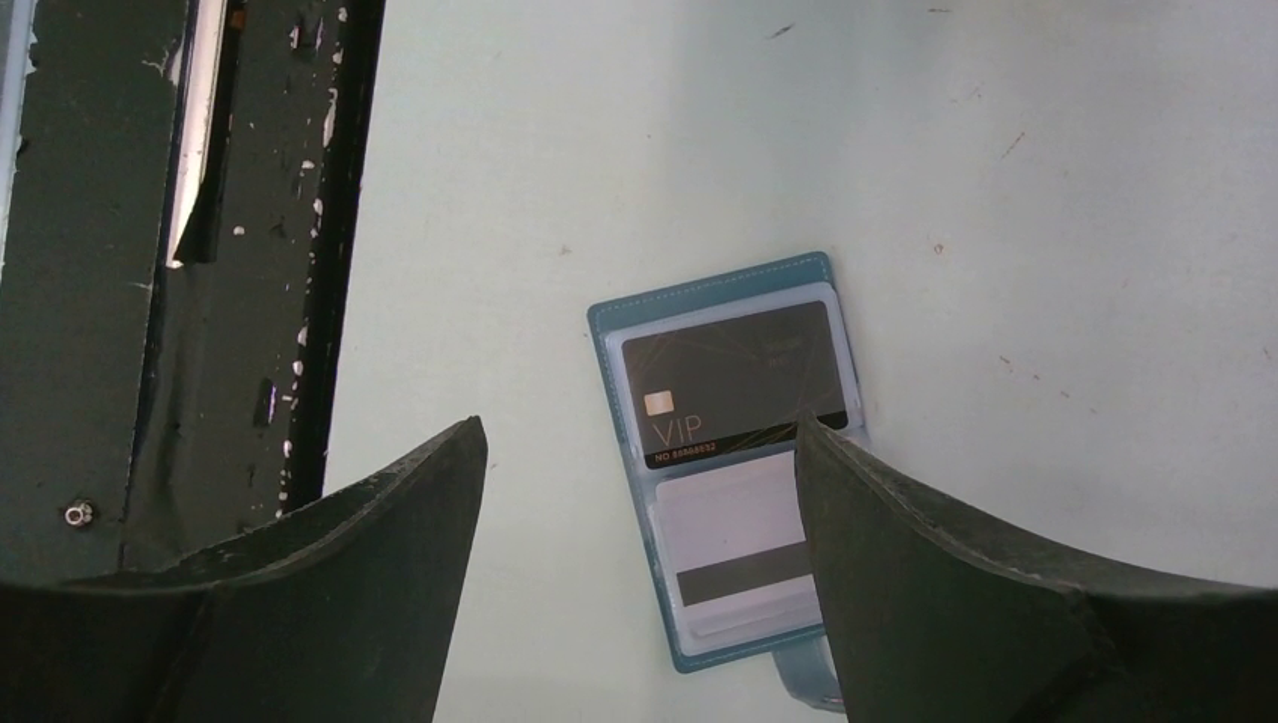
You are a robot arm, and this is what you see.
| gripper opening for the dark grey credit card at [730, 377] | 2.1 inches. |
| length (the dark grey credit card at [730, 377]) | 3.3 inches. |
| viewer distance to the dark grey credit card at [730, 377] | 10.4 inches. |
